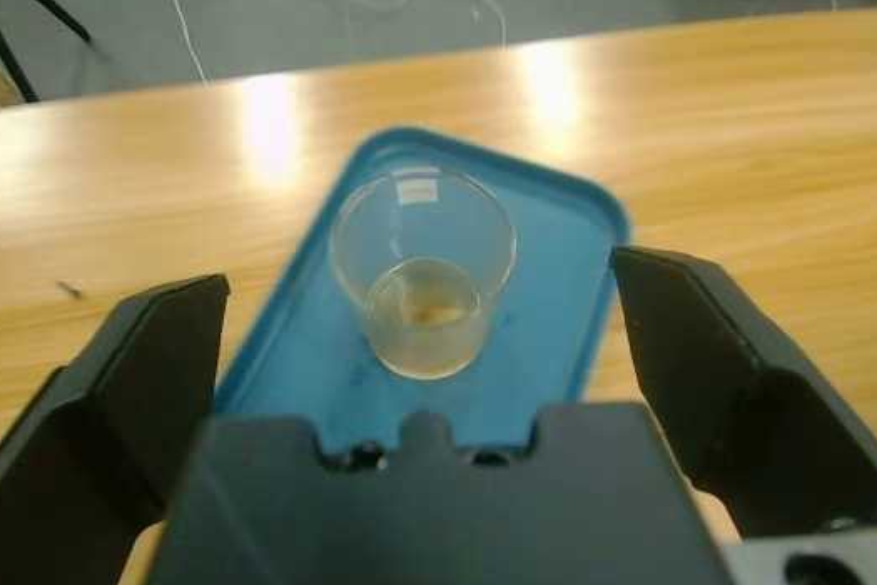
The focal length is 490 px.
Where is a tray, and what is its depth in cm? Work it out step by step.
Location: (304, 363)
Endpoints: (291, 261), (591, 361)
Apparent size = sqrt((591 - 291)**2 + (361 - 261)**2) = 316 px
Physical size ~ 17.1 cm
Distance from the camera = focal length * physical size / apparent size = 490 * 17.1 / 316 = 26.5 cm
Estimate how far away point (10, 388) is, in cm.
26.5
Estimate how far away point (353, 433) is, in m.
0.25
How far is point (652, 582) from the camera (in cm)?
4.2
